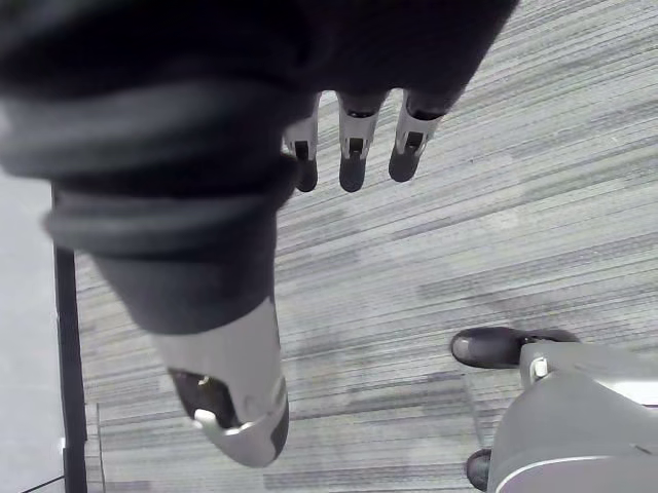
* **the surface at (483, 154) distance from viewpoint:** 597 mm.
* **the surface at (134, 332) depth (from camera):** 852 mm.
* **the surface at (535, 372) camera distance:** 330 mm.
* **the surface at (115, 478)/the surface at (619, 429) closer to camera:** The surface at (619, 429).
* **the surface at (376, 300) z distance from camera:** 624 mm.
